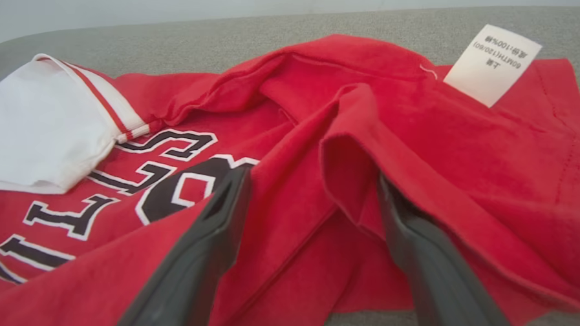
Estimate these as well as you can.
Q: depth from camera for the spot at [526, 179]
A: 11.6 centimetres.
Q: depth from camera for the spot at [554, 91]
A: 14.3 centimetres.
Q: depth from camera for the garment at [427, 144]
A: 13.2 centimetres.
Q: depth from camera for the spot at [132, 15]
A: 53.0 centimetres.
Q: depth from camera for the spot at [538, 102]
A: 13.9 centimetres.
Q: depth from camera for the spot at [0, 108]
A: 21.0 centimetres.
